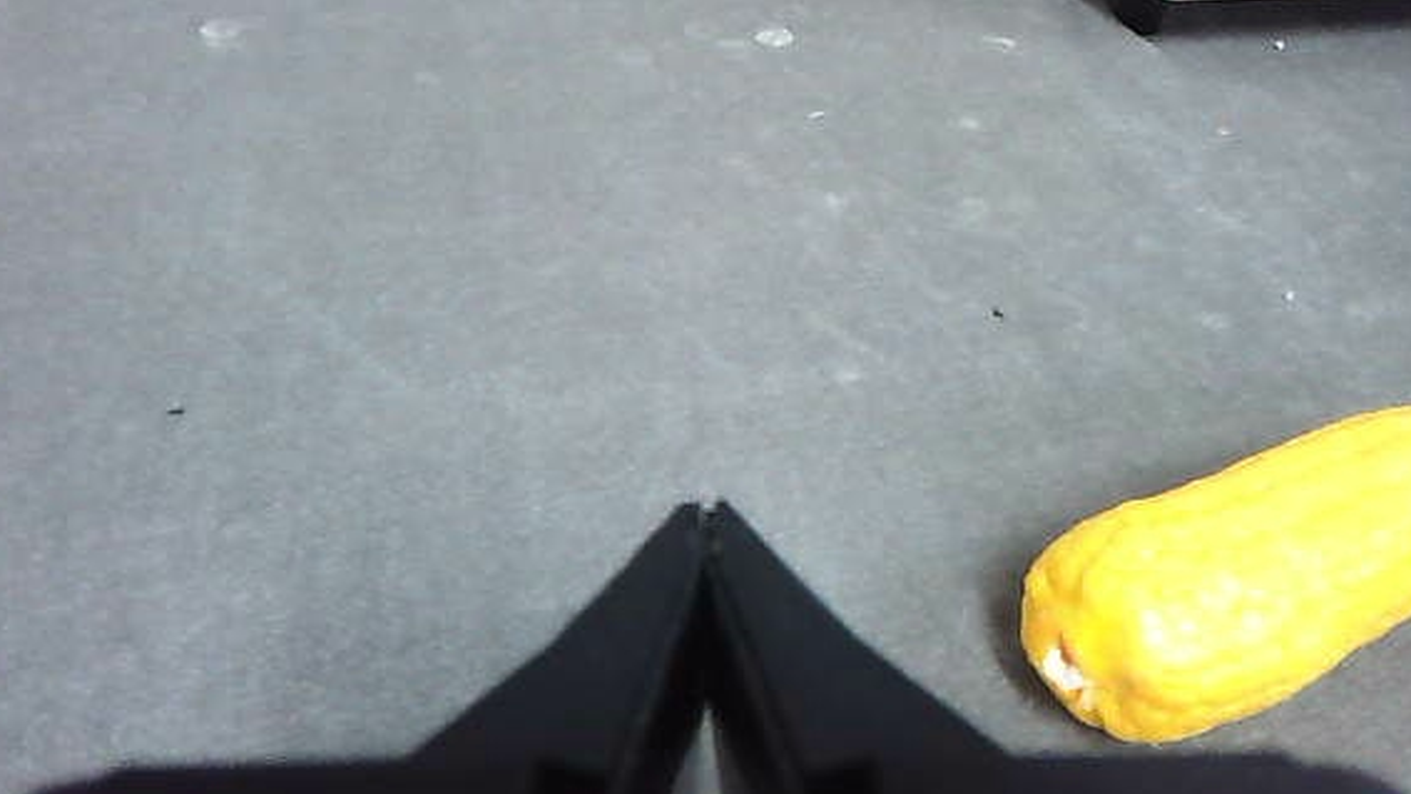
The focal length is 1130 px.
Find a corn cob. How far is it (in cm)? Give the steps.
Position in the image: (1195, 603)
Edges: (1228, 469), (1308, 681)
Apparent size = sqrt((1308 - 1228)**2 + (681 - 469)**2) = 227 px
Real size ~ 4.3 cm
Distance = focal length * real size / apparent size = 1130 * 4.3 / 227 = 21.4 cm
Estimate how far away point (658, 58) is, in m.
0.42
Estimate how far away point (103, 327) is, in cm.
29.4
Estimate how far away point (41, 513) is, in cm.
24.9
